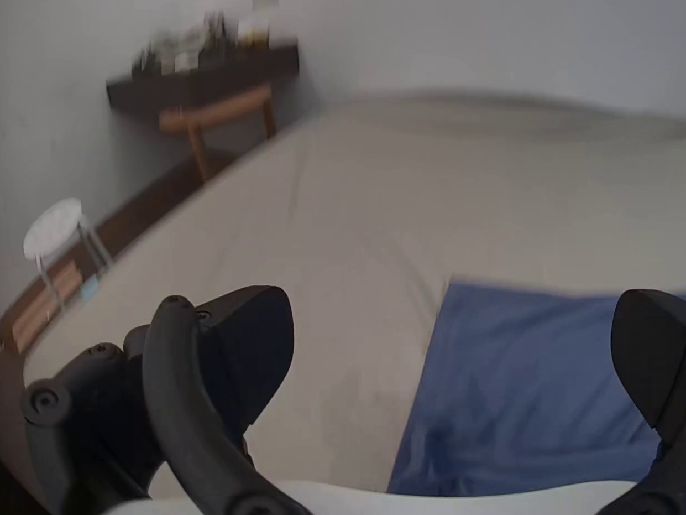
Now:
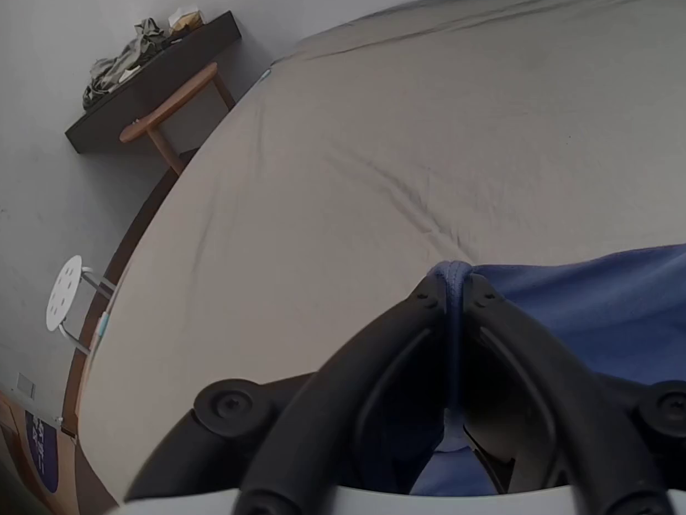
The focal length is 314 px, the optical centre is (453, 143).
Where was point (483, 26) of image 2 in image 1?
[524, 137]
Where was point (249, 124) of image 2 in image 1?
[288, 161]
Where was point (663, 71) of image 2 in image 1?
[672, 221]
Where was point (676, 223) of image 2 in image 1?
hidden
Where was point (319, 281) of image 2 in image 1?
[326, 334]
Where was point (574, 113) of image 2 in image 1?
[583, 247]
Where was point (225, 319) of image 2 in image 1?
hidden
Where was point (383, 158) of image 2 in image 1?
[407, 243]
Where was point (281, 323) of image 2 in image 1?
hidden
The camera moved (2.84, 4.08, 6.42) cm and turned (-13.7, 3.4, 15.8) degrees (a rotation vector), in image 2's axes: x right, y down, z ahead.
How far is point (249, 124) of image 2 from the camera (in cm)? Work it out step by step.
In image 1: (288, 161)
Lens distortion: too large to triangulate
Estimated depth: about 66.1 cm
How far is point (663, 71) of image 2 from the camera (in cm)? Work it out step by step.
In image 1: (672, 221)
Lens distortion: too large to triangulate
Estimated depth: about 49.6 cm
